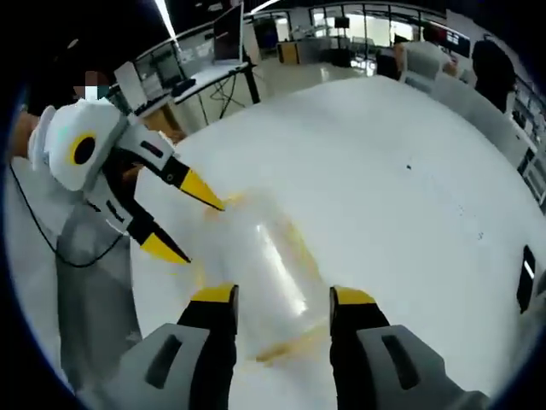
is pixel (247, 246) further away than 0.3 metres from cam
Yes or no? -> no
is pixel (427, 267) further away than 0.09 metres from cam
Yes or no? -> yes
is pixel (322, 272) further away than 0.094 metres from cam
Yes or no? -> yes
